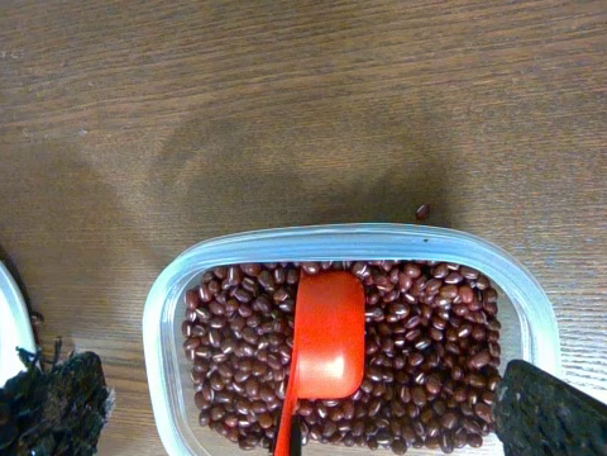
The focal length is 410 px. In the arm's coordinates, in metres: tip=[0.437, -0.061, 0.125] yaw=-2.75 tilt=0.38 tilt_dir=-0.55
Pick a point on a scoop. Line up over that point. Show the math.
Scoop: at (330, 303)
Spot straight below the gripper: (348, 291)
Offset right in the image ≈ -0.007 m
Offset up in the image ≈ -0.003 m
Image right, in the arm's axes = (cos(yaw), sin(yaw)) = (cos(-2.75), sin(-2.75)) = (-0.924, -0.382)
Image up, in the arm's axes = (-sin(yaw), cos(yaw)) = (0.382, -0.924)
Move = offset right × image right + offset up × image up = -0.007 × (-0.924, -0.382) + (-0.003) × (0.382, -0.924) = (0.005, 0.005) m
New position = tip + move = (0.437, -0.061) + (0.005, 0.005) = (0.442, -0.056) m
Length of the move = √(0.005² + 0.005²) = 0.007 m
Lined up to begin with (within 0.02 m)? 0.007 < 0.02, so yes
